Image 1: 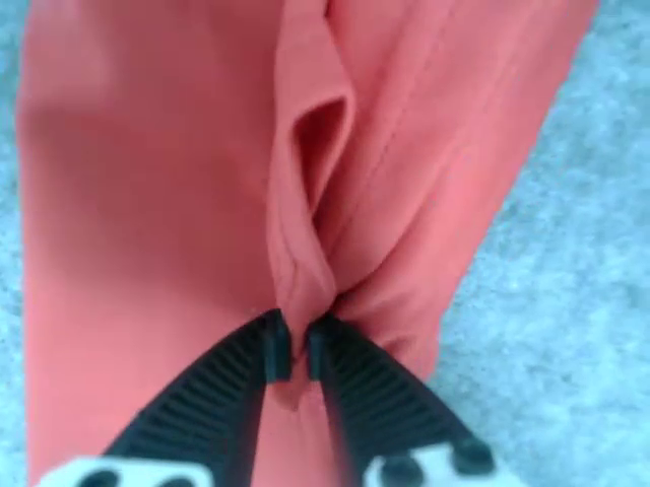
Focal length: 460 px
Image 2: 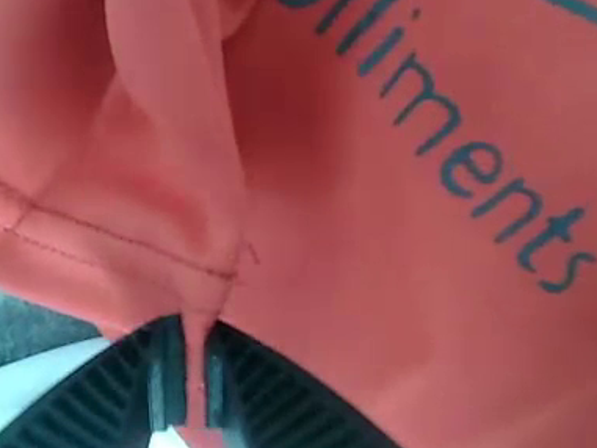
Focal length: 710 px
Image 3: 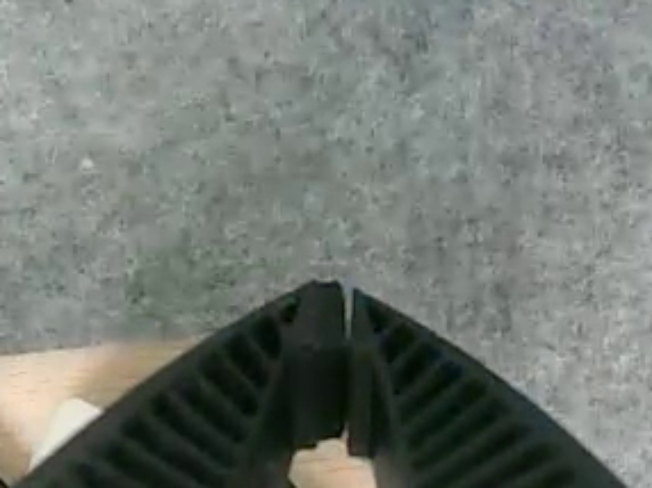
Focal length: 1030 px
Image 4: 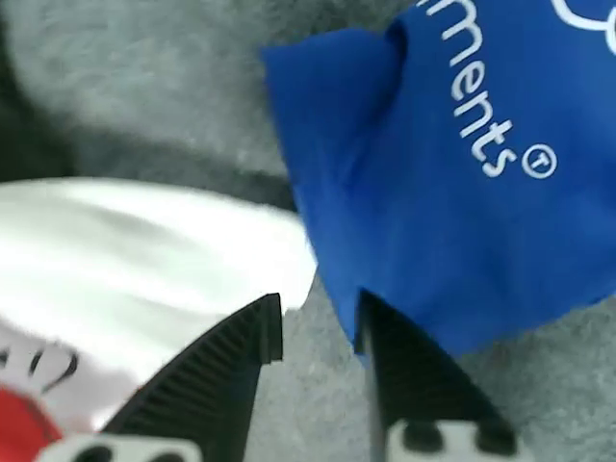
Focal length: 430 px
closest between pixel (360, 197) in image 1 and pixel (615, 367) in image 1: pixel (360, 197) in image 1
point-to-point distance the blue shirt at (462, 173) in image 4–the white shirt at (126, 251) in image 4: 5 inches
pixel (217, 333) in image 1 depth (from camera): 5 inches
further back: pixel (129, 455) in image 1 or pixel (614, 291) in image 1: pixel (614, 291) in image 1
